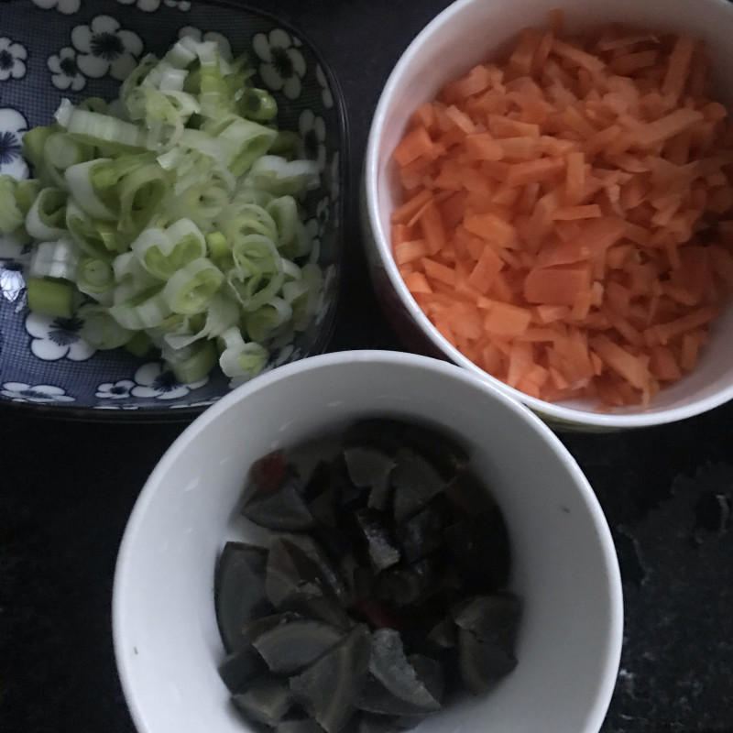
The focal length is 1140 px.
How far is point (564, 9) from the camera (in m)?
0.338
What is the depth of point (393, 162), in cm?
33.9
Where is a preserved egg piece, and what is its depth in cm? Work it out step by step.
Position in the image: (239, 590)
Edge pixels: (231, 650), (245, 543)
Size in the image = sqrt((245 - 231)^2 + (650 - 543)^2) = 108 px
Physical size ≈ 2.9 cm
Depth = focal length * physical size / size in the image = 1140 * 2.9 / 108 = 30.6 cm
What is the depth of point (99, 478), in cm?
35.3
